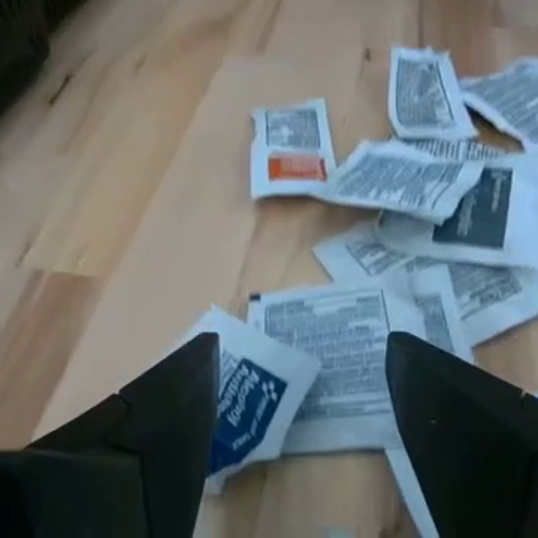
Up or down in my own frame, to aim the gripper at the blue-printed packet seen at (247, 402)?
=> Down
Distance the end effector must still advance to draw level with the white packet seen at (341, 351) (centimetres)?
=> 2.1 centimetres
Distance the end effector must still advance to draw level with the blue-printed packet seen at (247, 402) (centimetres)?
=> 1.1 centimetres
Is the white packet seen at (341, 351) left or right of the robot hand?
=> Right
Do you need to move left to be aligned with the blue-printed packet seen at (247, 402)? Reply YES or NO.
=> YES
